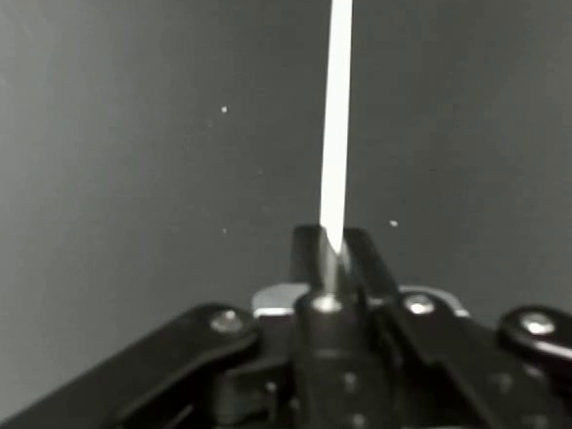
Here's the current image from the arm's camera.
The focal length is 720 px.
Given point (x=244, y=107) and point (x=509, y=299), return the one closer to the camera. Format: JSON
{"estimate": "point (x=244, y=107)"}

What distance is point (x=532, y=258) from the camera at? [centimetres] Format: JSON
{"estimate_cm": 26.1}

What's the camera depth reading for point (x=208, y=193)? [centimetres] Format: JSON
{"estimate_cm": 23.2}

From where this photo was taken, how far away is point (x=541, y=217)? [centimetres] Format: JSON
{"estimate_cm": 25.4}

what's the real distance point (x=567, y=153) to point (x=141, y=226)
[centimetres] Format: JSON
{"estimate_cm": 14.2}

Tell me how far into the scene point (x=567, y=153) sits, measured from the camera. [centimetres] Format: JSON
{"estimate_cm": 24.6}

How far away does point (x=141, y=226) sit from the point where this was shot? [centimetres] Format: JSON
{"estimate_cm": 23.3}

